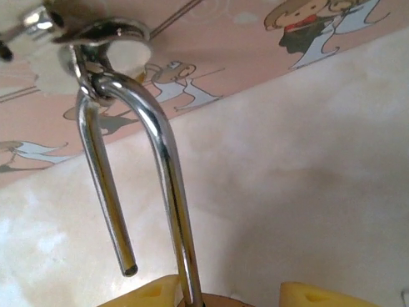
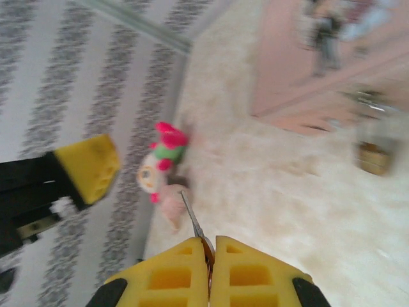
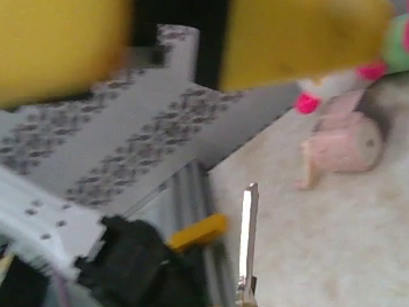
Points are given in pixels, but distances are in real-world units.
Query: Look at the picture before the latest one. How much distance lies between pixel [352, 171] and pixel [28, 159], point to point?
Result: Best guess: 31.6 centimetres.
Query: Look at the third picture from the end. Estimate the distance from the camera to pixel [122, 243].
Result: That's 8.2 centimetres.
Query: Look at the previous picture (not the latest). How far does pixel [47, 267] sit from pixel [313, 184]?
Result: approx 70.8 centimetres
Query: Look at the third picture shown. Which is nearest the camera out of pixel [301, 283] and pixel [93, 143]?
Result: Pixel [301, 283], I think.
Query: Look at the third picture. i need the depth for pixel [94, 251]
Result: It's 43.0 centimetres away.
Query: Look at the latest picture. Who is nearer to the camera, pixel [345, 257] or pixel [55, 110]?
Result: Pretty sure it's pixel [345, 257].
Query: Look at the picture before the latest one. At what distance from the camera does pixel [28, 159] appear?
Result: I'd say 21.7 centimetres.
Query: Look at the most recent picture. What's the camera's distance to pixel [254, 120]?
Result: The camera is 75.6 centimetres from pixel [254, 120].
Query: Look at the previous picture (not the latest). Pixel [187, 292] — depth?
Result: Somewhere near 5.8 centimetres.
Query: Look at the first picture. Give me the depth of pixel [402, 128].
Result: It's about 8.9 centimetres away.
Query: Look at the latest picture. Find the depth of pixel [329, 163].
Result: It's roughly 48.8 centimetres from the lens.
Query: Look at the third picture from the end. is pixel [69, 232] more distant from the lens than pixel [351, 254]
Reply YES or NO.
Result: YES
